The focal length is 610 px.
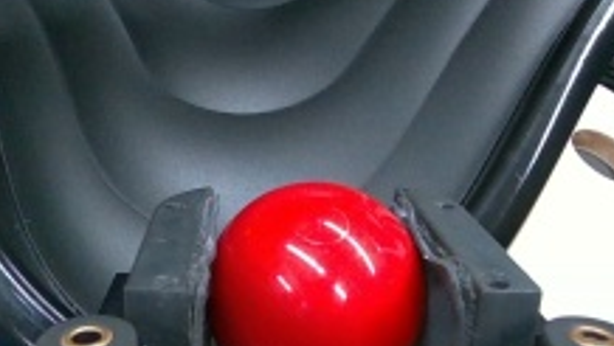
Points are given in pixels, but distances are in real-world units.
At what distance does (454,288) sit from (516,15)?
0.10m

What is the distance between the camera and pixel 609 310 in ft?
1.03

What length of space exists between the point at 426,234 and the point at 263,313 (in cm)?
2.8

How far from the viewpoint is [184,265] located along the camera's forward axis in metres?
0.08

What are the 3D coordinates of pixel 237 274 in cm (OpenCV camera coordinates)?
(-1.0, 1.4, 8.4)

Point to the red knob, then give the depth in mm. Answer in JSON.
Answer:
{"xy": [316, 291], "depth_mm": 81}

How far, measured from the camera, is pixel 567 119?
0.14 meters

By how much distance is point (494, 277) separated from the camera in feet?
0.25

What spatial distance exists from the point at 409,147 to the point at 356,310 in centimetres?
7.3

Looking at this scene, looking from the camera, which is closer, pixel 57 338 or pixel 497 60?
pixel 57 338

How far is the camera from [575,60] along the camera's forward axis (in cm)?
14.4

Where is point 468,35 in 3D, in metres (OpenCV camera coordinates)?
(0.039, -0.033, 0.154)

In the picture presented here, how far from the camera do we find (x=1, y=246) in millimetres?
112

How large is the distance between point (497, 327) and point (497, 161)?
70 millimetres

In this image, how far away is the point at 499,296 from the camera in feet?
0.24

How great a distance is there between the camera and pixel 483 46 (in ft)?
0.50
